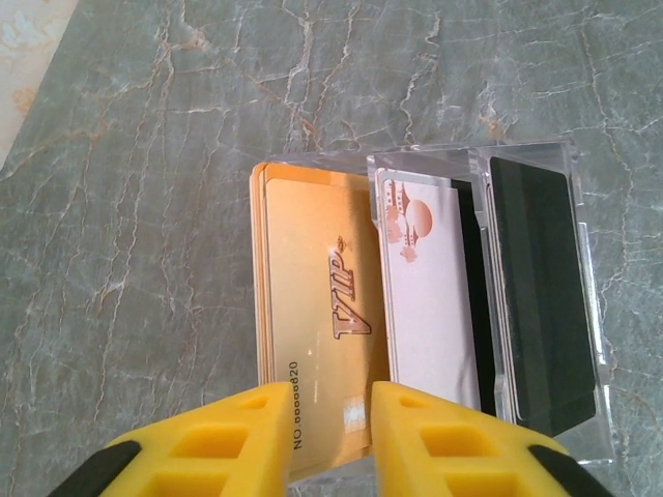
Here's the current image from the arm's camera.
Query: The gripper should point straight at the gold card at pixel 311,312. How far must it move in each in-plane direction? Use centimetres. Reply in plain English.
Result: Needs 0.6 cm left and 0.2 cm up to point at the gold card at pixel 311,312.
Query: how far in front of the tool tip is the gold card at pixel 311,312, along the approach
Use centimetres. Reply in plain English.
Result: About 3.3 cm, forward only.
